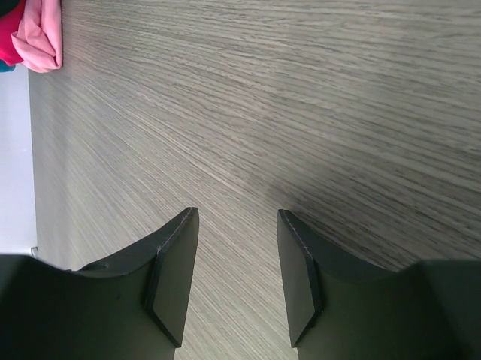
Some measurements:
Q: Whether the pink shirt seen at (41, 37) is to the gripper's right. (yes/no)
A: No
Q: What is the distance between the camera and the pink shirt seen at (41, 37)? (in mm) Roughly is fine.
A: Around 371 mm
